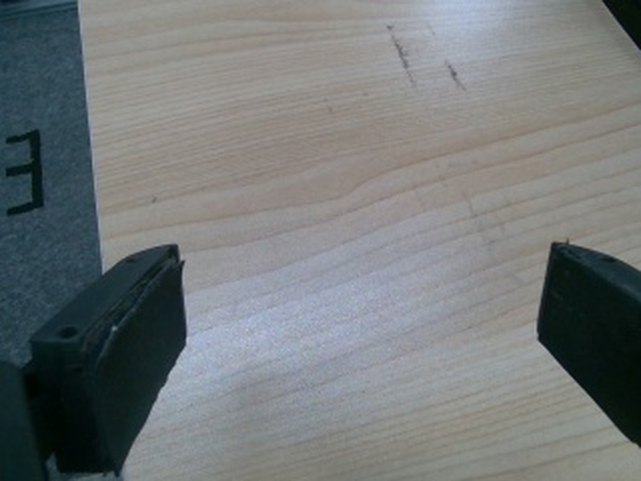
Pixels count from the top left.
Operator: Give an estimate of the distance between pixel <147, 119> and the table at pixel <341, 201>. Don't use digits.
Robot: Ten centimetres
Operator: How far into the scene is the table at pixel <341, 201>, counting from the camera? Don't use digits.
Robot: Eighteen centimetres
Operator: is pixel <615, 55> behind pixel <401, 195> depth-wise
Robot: Yes
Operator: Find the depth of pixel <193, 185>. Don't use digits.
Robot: Eighteen centimetres
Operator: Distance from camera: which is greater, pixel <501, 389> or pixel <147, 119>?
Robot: Pixel <147, 119>
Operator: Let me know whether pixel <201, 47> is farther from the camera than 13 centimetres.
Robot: Yes
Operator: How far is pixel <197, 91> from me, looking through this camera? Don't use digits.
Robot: Twenty centimetres
